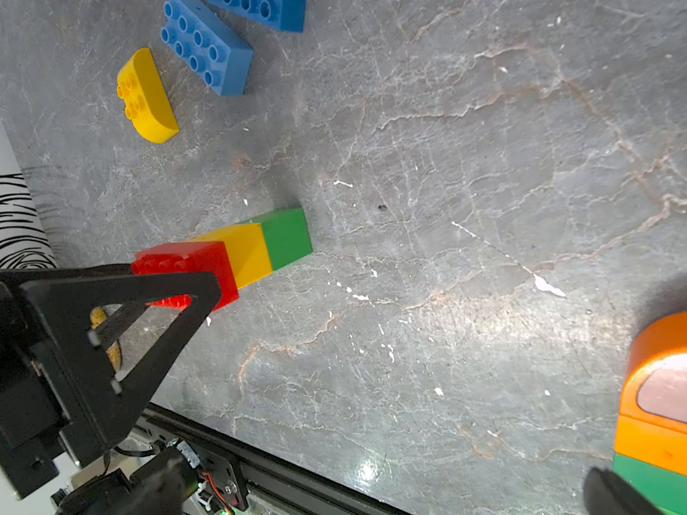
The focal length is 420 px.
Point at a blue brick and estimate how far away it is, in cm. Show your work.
Position in the image: (197, 35)
Edge pixels: (164, 4), (244, 81)
Size in pixels = sqrt((244 - 164)^2 + (81 - 4)^2) = 111 px
Actual size: about 7.0 cm
Distance = focal length * actual size / size in pixels = 420 * 7.0 / 111 = 26.5 cm
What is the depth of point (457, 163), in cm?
22.0
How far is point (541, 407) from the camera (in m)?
0.236
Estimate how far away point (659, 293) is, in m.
0.185
